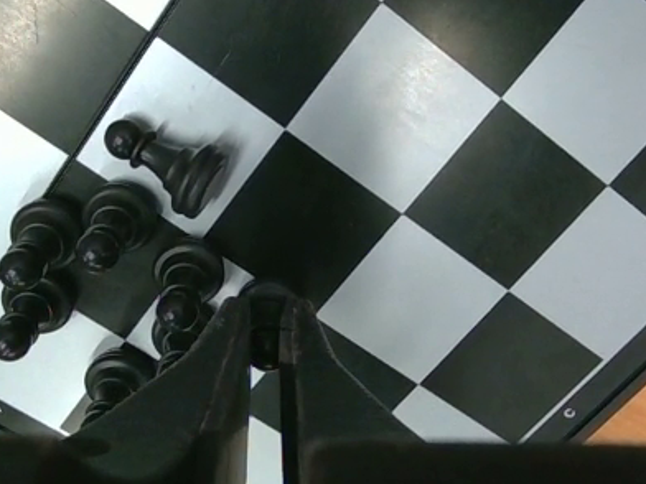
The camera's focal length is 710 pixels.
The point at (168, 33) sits 14 cm from the camera.
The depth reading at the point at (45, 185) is 15 cm.
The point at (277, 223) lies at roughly 15 cm from the camera.
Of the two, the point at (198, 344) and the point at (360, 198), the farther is the point at (360, 198).
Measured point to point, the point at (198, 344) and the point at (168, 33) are 6 cm apart.
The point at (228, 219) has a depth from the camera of 15 cm.
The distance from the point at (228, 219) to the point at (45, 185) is 4 cm.
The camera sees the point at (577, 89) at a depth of 15 cm.
